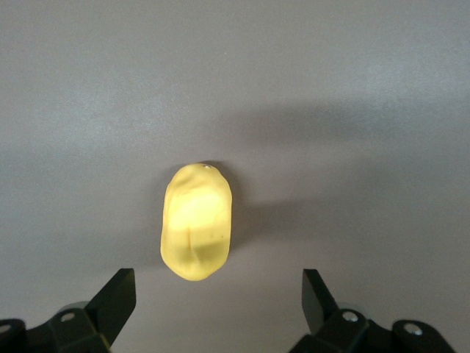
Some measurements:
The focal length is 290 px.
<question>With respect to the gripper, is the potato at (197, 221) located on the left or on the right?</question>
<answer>Left</answer>
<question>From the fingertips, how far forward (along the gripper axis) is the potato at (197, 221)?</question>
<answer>0.034 metres</answer>
